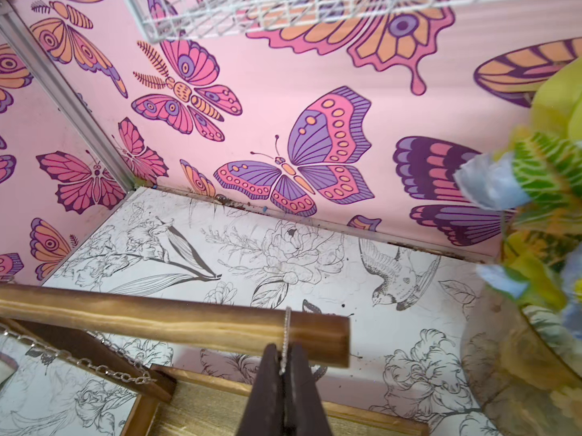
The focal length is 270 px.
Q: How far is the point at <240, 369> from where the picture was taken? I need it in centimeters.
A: 34 centimeters
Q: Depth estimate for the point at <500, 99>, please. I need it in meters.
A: 0.26 meters
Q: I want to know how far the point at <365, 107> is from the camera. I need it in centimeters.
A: 32 centimeters
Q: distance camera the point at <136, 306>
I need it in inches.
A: 5 inches
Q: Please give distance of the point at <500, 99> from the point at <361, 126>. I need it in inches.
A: 5 inches
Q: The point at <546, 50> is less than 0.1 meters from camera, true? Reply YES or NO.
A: NO
